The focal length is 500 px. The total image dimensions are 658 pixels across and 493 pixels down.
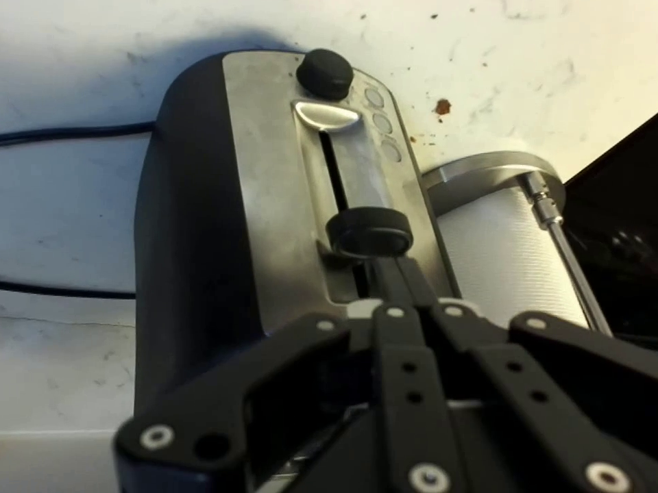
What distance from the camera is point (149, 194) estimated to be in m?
0.30

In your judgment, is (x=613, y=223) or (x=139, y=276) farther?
(x=613, y=223)

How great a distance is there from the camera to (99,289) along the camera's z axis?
0.46 meters

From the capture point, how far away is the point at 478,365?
99 mm

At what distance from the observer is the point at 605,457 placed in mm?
74

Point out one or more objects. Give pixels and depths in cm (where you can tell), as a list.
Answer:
- dial (324, 74): 24.9 cm
- cord (57, 133)

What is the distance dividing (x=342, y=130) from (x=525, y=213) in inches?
8.11

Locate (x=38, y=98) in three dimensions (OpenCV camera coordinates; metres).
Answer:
(-0.167, -0.085, 0.282)

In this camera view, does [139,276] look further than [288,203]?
Yes

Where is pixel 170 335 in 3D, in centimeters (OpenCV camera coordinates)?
(-6.9, 3.8, 21.5)

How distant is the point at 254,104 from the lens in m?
0.24

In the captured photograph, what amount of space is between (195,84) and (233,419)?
0.683ft

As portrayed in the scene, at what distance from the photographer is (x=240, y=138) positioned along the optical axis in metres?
0.23

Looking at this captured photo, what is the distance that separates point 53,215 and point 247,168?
223 mm

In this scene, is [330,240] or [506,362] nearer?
[506,362]

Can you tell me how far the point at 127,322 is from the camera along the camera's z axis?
0.52 metres

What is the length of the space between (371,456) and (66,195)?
13.31 inches

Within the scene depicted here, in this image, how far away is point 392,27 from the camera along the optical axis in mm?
290
